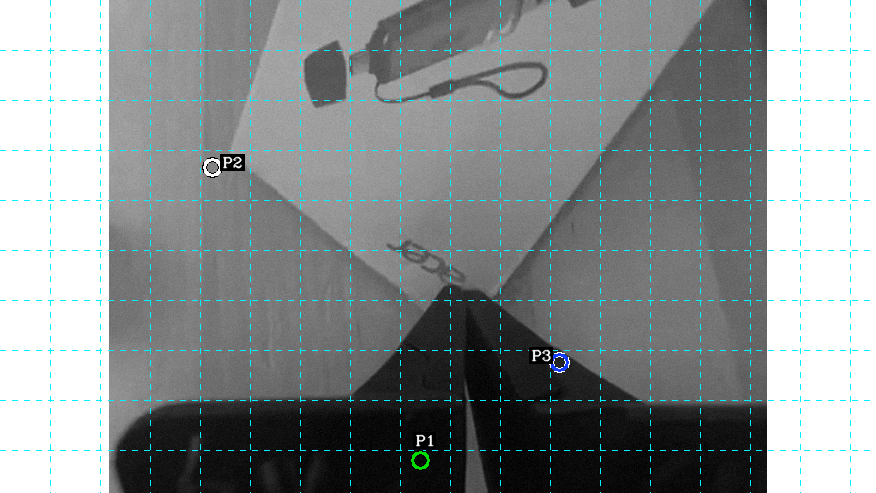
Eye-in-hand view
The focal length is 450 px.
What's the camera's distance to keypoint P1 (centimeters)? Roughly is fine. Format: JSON {"answer_cm": 4}
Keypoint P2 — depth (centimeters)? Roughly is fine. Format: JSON {"answer_cm": 12}
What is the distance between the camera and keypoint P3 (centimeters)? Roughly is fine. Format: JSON {"answer_cm": 7}
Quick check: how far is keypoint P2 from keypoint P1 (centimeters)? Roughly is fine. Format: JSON {"answer_cm": 12}
